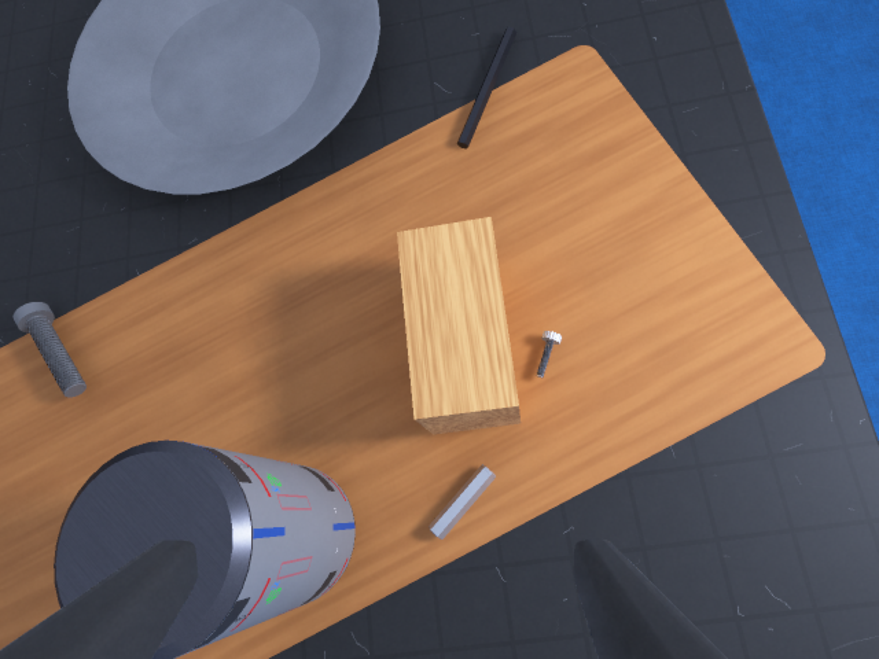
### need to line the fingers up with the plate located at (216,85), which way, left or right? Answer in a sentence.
To reach the plate, the hand has to go left.

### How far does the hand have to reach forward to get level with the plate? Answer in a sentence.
Along the gripper's pointing direction, the plate lies ahead of the fingertips by 0.322 m.

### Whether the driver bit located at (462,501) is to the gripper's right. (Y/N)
Y

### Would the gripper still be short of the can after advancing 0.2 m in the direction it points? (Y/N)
N

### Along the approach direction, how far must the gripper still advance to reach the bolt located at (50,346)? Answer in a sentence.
The remaining forward travel before the fingers are even with the bolt located at (50,346) is 0.237 m.

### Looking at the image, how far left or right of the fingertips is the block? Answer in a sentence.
The lateral move that lines the hand up with the block is 0.014 m to the right.

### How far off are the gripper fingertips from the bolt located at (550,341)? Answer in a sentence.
The distance from the fingertips to the bolt located at (550,341) is 0.219 m.

